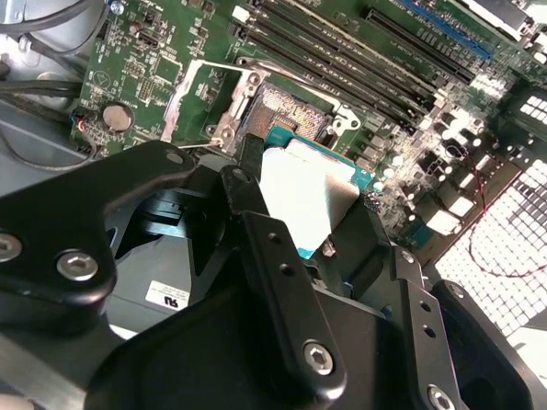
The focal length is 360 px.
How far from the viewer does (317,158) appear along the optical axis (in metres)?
0.14

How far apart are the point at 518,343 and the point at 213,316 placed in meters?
0.22

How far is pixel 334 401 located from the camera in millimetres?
61

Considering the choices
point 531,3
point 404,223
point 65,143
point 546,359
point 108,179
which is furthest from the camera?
point 546,359

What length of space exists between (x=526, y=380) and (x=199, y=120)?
248mm

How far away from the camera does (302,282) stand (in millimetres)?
78

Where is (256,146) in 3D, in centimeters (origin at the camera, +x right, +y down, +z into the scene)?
(-0.6, -2.2, 13.6)

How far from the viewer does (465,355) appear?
0.323 feet

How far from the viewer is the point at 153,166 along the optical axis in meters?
0.10

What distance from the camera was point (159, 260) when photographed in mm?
241

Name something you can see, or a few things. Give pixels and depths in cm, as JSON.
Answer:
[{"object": "cpu", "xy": [305, 189], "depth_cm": 14.7}]

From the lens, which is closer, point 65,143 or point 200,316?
point 200,316

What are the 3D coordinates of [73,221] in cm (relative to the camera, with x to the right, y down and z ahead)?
(-3.8, 0.3, 7.0)

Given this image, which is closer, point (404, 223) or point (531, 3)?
point (531, 3)

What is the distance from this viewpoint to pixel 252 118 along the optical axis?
0.27 m

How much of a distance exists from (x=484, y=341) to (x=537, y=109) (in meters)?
0.22

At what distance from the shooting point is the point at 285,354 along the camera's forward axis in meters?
0.06

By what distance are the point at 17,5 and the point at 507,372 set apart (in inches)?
9.31
